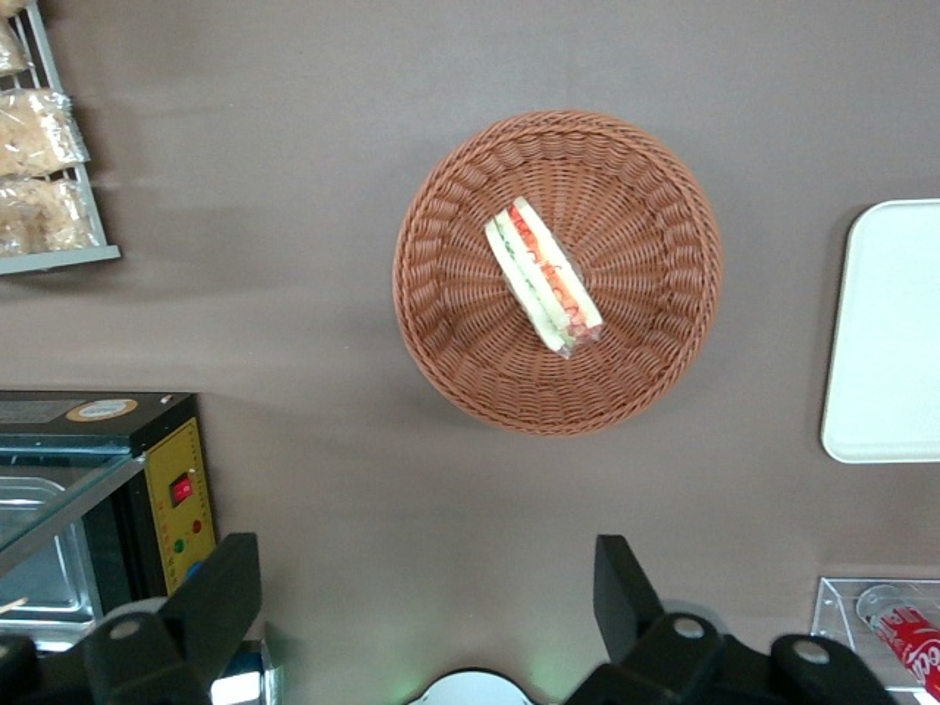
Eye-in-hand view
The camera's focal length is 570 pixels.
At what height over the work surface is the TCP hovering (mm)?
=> approximately 426 millimeters
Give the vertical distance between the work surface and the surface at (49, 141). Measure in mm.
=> approximately 32 millimeters
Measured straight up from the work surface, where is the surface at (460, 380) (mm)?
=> approximately 41 millimeters
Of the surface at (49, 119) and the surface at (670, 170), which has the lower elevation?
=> the surface at (49, 119)
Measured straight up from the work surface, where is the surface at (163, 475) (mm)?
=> approximately 83 millimeters
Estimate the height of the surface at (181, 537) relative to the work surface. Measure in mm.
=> approximately 72 millimeters
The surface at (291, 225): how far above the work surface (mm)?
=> approximately 0 millimeters
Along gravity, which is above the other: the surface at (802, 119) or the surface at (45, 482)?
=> the surface at (45, 482)
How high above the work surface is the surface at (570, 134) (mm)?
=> approximately 52 millimeters
